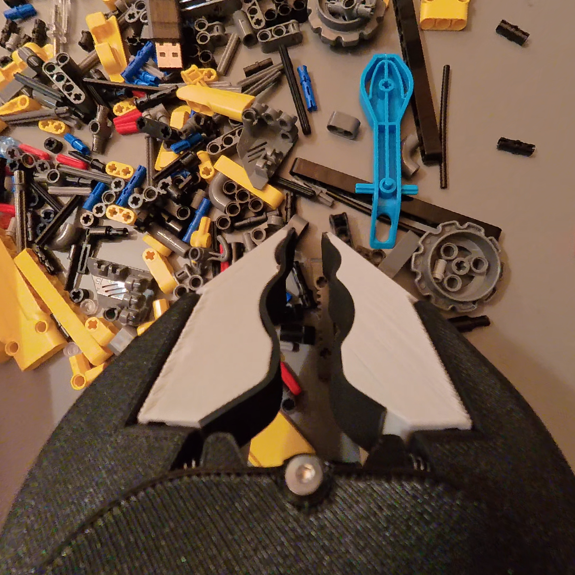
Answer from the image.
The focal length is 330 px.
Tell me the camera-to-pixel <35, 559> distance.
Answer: 2 inches.
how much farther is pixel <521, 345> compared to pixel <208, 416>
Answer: 3 inches.
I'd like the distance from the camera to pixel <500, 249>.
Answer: 6 inches.
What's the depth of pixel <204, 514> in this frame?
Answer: 2 inches.
